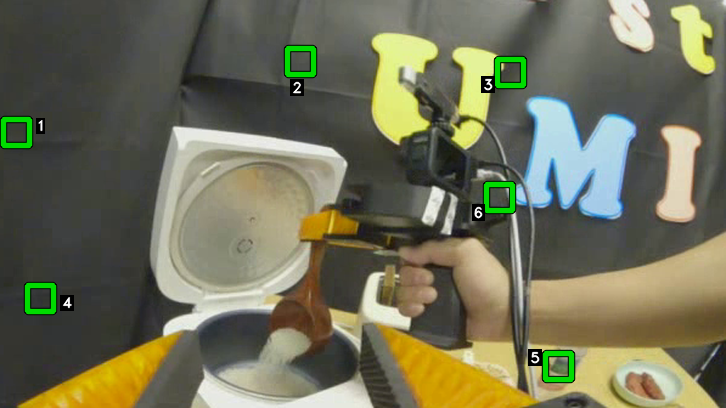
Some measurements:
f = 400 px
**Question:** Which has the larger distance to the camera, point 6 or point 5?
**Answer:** point 6

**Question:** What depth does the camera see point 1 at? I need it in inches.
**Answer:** roughly 18.7 inches

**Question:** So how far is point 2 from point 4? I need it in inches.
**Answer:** roughly 36.4 inches

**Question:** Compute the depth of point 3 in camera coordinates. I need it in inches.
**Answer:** roughly 38.0 inches

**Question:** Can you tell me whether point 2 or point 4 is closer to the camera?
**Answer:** point 4

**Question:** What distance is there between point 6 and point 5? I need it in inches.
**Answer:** roughly 22.0 inches

